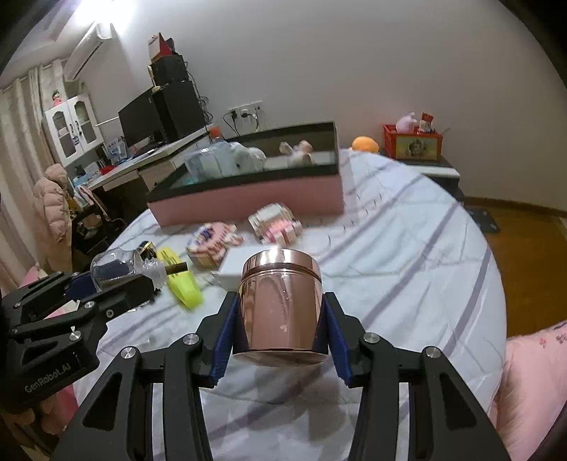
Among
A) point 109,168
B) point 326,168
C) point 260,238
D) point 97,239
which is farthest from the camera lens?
point 109,168

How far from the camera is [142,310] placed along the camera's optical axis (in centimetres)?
18.4

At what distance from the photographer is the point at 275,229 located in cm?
20.8

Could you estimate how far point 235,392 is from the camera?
11.5cm

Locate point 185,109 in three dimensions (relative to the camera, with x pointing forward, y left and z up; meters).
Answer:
(1.081, 0.584, 0.834)

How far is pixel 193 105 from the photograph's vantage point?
3.724ft

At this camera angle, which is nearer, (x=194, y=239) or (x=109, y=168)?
(x=194, y=239)

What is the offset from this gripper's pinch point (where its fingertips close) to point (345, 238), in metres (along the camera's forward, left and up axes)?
(0.071, -0.061, 0.041)

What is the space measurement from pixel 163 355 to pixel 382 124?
4.707 feet

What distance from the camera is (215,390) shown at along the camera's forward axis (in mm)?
117

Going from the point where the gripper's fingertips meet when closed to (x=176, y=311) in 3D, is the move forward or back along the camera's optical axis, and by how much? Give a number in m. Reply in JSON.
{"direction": "forward", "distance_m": 0.049}

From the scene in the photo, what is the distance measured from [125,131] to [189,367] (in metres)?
2.01

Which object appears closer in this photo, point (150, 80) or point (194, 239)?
point (194, 239)

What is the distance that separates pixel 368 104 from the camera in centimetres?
102.1

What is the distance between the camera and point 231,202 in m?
0.26

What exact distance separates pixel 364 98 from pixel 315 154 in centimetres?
101.3

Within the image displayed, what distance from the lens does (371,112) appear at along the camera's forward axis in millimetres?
1051

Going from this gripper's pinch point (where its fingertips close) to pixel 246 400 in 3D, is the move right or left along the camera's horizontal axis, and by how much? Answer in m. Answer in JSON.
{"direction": "left", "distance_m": 0.021}

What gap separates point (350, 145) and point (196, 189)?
1.25 meters

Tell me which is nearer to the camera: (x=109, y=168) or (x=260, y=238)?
(x=260, y=238)

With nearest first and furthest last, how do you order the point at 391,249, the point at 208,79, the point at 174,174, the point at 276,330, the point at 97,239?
the point at 276,330
the point at 391,249
the point at 174,174
the point at 208,79
the point at 97,239

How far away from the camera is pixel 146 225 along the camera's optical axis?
1.077 ft

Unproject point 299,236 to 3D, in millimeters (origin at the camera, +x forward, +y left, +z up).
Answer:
(220, -20, 7)

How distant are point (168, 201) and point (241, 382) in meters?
0.26

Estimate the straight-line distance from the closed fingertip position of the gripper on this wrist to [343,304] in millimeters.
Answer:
50

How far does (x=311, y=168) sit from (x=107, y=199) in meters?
2.06

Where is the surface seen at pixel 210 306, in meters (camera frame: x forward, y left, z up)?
(0.176, 0.059, -0.055)
